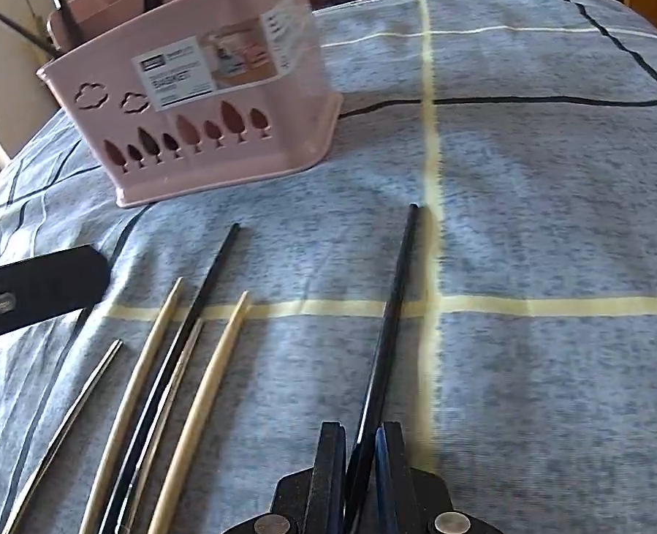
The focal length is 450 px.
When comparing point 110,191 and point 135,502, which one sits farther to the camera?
point 110,191

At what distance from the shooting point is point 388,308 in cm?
15.4

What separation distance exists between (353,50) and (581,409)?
335 mm

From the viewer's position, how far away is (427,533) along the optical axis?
71 mm

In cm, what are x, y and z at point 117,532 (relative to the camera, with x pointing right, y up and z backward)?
(-7.4, -8.6, -12.0)

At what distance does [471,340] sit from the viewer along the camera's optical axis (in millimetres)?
135

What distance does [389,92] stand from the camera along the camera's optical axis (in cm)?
27.2

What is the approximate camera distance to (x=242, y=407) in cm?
14.2

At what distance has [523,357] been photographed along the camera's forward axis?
0.13 m

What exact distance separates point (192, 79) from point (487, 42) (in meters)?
0.23

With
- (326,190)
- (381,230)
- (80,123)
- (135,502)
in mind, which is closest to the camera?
(135,502)

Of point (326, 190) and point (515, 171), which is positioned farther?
point (326, 190)

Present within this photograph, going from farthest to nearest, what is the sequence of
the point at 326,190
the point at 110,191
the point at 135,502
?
the point at 110,191, the point at 326,190, the point at 135,502

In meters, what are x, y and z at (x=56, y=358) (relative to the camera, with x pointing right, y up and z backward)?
(-0.134, -0.040, -0.189)

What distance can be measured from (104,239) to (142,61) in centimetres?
10.7

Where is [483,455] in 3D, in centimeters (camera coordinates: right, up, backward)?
(4.2, -5.1, -10.9)

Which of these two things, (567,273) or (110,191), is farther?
(110,191)

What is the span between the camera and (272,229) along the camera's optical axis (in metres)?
0.20

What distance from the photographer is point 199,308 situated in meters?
0.18

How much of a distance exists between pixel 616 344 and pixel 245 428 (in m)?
0.12

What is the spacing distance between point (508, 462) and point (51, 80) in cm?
28.3

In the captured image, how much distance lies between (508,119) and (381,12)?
28.0 centimetres

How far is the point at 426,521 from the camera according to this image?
75 mm
